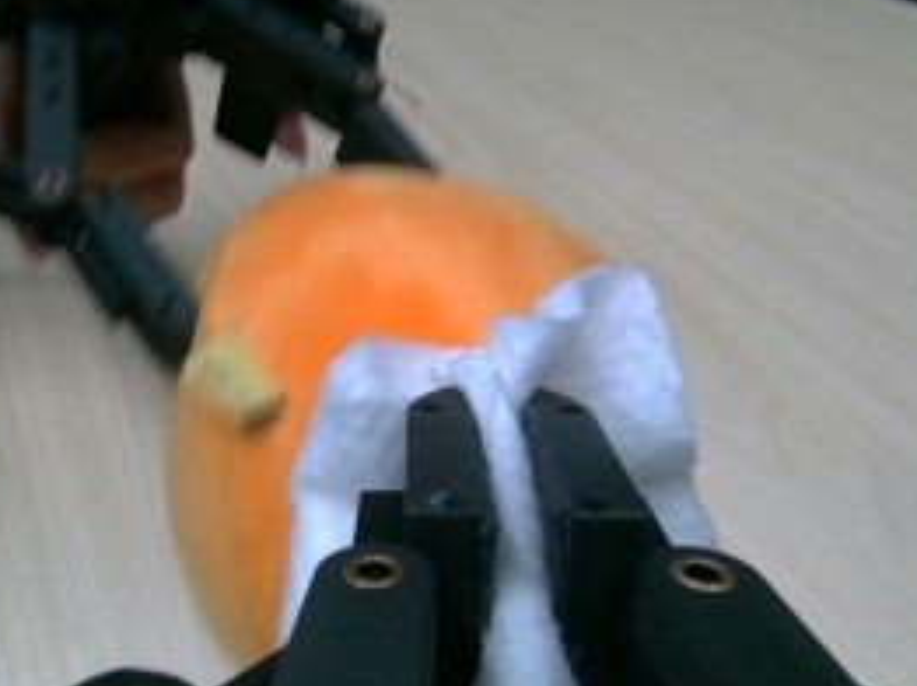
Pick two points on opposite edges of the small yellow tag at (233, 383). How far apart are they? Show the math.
Real size: about 1.0 cm
Edge pixels: (210, 407), (255, 362)
Apparent size = sqrt((255 - 210)^2 + (407 - 362)^2) = 64 px
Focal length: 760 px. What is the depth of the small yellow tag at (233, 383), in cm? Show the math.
Depth = focal length * real size / apparent size = 760 * 1.0 / 64 = 11.9 cm
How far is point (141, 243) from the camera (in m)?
0.162
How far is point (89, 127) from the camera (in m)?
0.213
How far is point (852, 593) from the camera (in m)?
0.205
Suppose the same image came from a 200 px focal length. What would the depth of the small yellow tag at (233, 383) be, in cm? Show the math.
Depth = focal length * real size / apparent size = 200 * 1.0 / 64 = 3.1 cm
